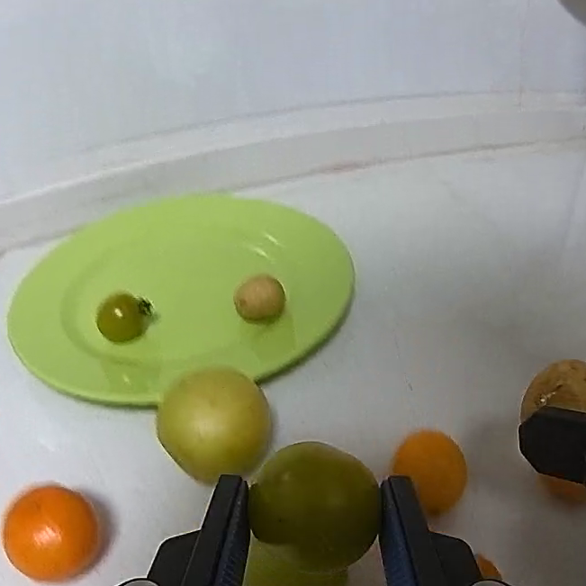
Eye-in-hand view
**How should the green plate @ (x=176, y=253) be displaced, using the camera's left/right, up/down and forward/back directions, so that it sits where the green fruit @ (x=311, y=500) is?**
right by 9.8 cm, down by 10.0 cm and back by 27.7 cm

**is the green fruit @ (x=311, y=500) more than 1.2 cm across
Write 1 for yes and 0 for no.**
1

